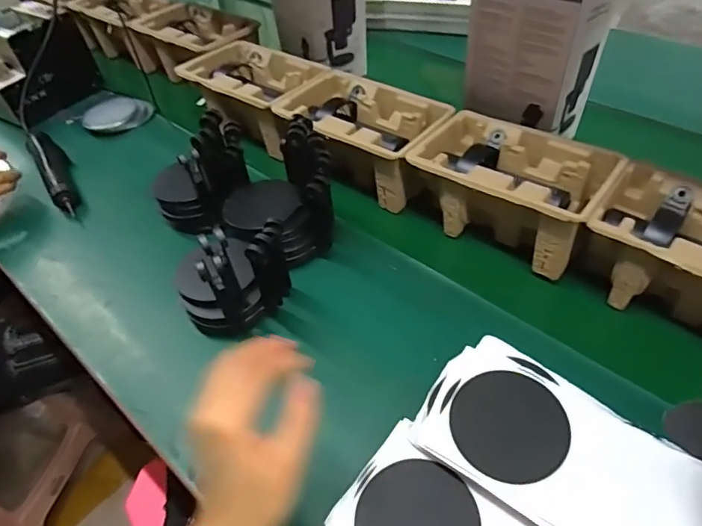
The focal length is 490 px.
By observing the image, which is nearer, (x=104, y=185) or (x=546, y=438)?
(x=546, y=438)

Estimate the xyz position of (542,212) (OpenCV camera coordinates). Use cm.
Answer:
(20.5, -5.4, 51.1)

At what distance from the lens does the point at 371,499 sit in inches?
15.31

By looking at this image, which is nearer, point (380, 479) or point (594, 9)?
point (380, 479)

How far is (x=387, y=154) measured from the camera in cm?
60.4

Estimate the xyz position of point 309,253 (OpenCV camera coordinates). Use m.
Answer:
(-0.052, -0.012, 0.614)

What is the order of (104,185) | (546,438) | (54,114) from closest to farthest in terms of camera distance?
(546,438) < (104,185) < (54,114)

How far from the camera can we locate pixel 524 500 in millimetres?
365

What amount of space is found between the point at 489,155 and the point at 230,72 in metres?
0.460

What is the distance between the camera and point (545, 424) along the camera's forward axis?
0.391 meters

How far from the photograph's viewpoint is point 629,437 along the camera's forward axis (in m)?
0.376

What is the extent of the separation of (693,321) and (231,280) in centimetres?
49.5

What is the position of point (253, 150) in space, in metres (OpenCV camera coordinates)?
(-0.165, -0.192, 0.836)

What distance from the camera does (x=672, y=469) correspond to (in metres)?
0.357

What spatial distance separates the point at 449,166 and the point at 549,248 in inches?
6.08

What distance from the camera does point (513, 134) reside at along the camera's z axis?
614mm

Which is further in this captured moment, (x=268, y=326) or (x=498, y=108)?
(x=498, y=108)

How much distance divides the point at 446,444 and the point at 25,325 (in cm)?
75.4

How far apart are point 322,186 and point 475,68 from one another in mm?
333

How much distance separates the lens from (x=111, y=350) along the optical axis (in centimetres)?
55.7

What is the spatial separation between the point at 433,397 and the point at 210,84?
59.5cm

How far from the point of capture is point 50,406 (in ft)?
4.357

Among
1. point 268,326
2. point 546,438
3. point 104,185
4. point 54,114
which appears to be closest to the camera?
point 546,438
